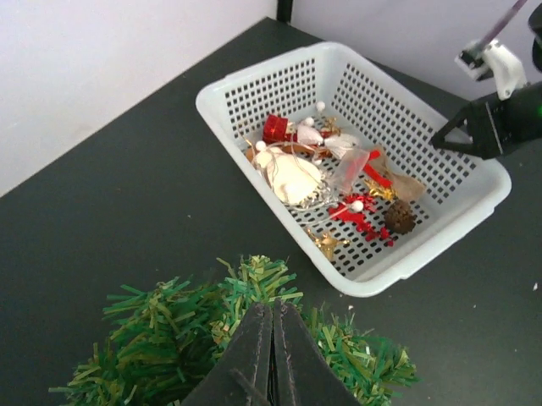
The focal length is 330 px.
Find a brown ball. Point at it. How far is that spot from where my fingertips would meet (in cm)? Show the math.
Where the fingertips would meet: at (274, 320), depth: about 9.6 cm
Brown ball: at (400, 219), depth: about 44.1 cm
Ahead = object depth - fingertip depth = 44.1 - 9.6 = 34.5 cm
Right of the fingertips: about 17.0 cm
Down from the fingertips: about -1.5 cm
Distance = sqrt(ahead^2 + right^2 + down^2) = sqrt(34.5^2 + 17.0^2 + (-1.5)^2) = 38.5 cm
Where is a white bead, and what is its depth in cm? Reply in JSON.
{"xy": [356, 206], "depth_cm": 45.6}
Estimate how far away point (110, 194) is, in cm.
46.8
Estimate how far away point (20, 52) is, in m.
0.399
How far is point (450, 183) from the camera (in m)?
0.437
